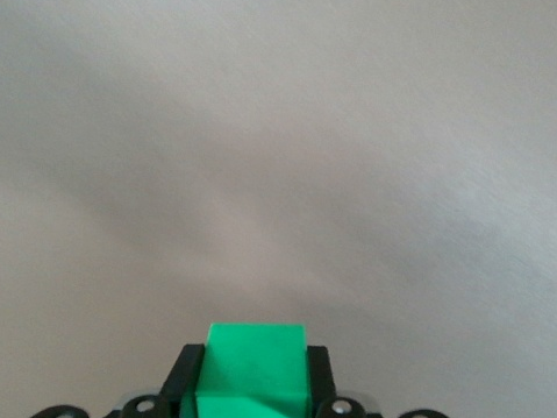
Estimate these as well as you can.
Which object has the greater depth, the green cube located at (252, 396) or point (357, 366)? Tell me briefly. Point (357, 366) is deeper.
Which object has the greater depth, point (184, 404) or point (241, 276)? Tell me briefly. Point (241, 276) is deeper.
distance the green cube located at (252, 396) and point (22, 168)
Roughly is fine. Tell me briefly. Around 19 cm.
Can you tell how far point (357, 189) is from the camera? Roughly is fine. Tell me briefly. 24 cm.
